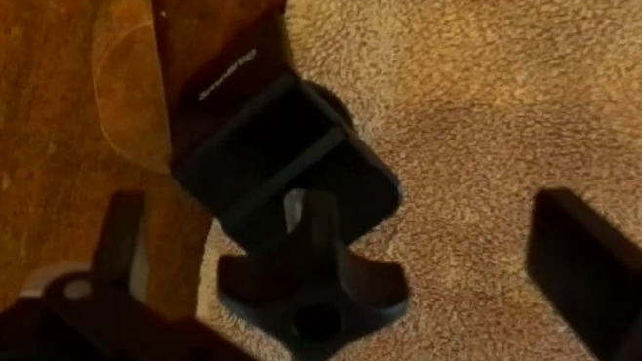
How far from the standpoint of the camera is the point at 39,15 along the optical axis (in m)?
0.23

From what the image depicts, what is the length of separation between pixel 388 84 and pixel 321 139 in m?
0.07

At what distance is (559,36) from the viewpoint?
0.25 metres

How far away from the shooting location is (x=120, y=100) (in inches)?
8.87

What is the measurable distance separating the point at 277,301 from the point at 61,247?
0.507 feet

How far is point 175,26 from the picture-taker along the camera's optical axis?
239mm

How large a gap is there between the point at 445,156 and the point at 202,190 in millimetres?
109

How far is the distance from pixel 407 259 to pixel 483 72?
0.267ft

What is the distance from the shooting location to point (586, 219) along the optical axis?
5.87 inches

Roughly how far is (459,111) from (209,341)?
18.5cm

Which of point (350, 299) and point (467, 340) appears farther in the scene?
point (467, 340)

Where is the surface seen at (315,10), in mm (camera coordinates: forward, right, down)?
(236, -2, -57)

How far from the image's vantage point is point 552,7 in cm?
24.7

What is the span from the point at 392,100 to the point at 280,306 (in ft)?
0.39

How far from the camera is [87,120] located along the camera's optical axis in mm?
253

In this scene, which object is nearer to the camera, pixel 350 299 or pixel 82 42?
pixel 350 299

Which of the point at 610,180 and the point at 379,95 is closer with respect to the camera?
the point at 379,95

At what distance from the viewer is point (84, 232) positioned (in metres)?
0.28

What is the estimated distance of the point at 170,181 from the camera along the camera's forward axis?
27.1 centimetres

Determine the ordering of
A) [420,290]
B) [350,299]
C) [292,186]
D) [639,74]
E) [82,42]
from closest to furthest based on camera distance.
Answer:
[350,299] < [292,186] < [82,42] < [639,74] < [420,290]

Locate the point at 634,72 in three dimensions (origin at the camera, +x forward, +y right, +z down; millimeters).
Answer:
(264, 106, -38)

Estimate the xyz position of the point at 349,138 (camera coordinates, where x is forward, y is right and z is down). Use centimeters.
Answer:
(19.6, 0.7, -1.2)

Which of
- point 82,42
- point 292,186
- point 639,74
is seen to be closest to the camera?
point 292,186
